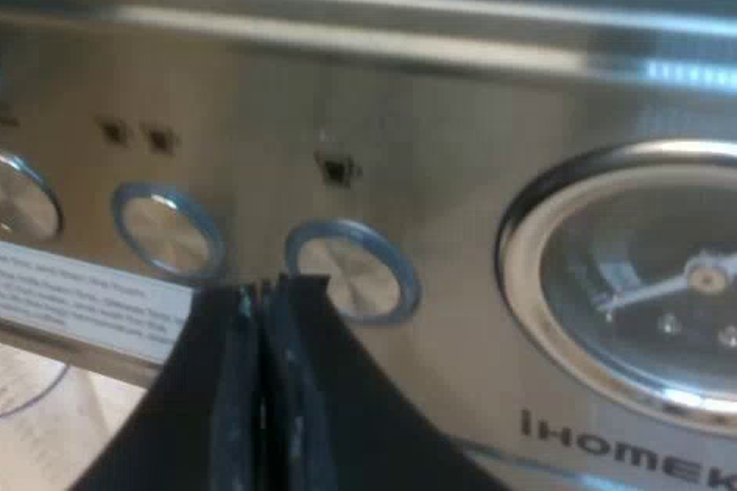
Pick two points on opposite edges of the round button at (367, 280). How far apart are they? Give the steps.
True span: about 2.0 cm
Edge pixels: (301, 226), (410, 315)
Apparent span = sqrt((410 - 301)^2 + (315 - 226)^2) = 141 px
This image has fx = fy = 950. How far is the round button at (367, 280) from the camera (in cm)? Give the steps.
Depth = focal length * true span / apparent span = 950 * 2.0 / 141 = 13.5 cm
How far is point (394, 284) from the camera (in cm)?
12.9
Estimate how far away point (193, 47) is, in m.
0.118
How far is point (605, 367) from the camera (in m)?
0.122
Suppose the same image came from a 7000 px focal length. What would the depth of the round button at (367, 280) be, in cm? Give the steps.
Depth = focal length * true span / apparent span = 7000 * 2.0 / 141 = 99.3 cm
